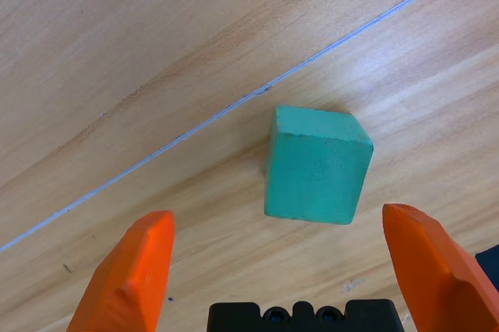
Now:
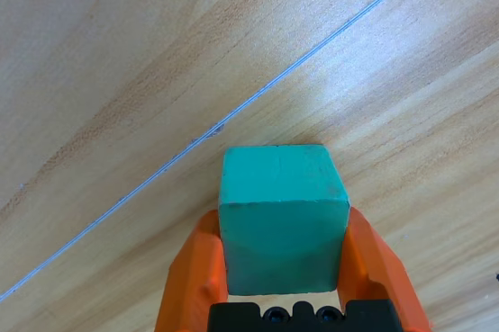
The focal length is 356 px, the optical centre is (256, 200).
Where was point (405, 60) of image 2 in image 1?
[418, 53]
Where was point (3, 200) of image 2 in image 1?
[82, 125]
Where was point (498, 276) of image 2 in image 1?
[477, 256]
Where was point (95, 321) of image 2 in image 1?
hidden
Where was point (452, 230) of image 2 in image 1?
[441, 205]
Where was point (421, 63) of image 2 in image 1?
[431, 57]
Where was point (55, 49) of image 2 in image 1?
[156, 6]
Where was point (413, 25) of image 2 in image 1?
[427, 26]
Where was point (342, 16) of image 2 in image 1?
[375, 12]
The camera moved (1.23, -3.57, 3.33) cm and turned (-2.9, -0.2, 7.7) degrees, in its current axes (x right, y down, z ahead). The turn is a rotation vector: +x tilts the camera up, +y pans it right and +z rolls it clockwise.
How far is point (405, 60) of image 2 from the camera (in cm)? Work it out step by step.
Match in image 1: (418, 53)
Lens distortion: small
Corrected for the turn = (418, 53) rotated by (2.9, 0.2, -7.7) degrees = (401, 10)
Shift in y = 10 - 60 = -50 px
Pixels from centre = 10 - 200 = -190 px
Depth = (focal length * move down - pixels from centre * move ahead) / shift = (356 * (-3.57) - (-190) * 3.33) / (-50) = (-1270.92 - (-632.7)) / (-50) = -638.22 / (-50) = 12.8 cm
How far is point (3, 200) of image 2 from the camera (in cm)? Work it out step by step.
Match in image 1: (82, 125)
Lens distortion: small
Corrected for the turn = (82, 125) rotated by (2.9, 0.2, -7.7) degrees = (72, 130)
Shift in y = 130 - 200 = -70 px
Pixels from centre = 130 - 200 = -70 px
Depth = (focal length * move down - pixels from centre * move ahead) / shift = (356 * (-3.57) - (-70) * 3.33) / (-70) = (-1270.92 - (-233.1)) / (-70) = -1037.82 / (-70) = 14.8 cm
